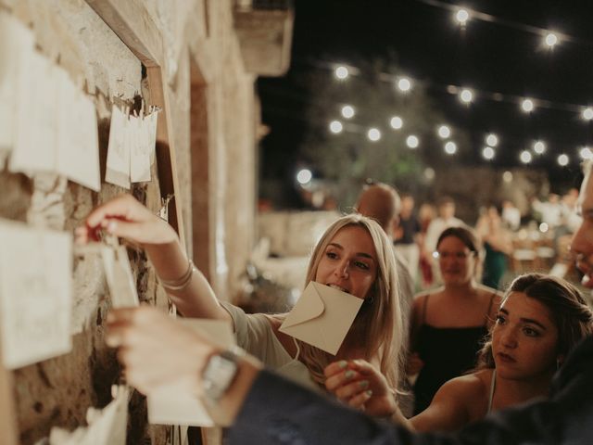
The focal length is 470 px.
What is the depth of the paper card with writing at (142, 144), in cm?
142.0
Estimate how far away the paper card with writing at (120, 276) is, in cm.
102.8
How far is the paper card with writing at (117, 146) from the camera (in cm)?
125.9
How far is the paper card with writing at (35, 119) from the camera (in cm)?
85.4
